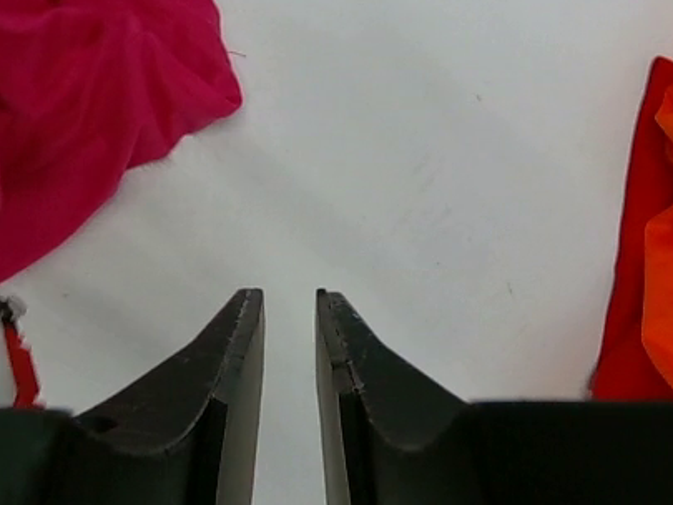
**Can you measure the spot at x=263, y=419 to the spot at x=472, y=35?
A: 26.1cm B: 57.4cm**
A

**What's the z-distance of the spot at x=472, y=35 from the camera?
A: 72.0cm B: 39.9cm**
B

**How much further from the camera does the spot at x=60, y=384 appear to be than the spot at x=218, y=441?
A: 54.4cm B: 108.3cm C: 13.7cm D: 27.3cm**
D

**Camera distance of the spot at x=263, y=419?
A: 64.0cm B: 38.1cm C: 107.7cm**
B

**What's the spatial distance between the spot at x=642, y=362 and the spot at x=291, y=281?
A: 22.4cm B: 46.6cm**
A

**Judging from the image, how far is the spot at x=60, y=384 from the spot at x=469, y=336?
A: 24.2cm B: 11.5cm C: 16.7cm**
A

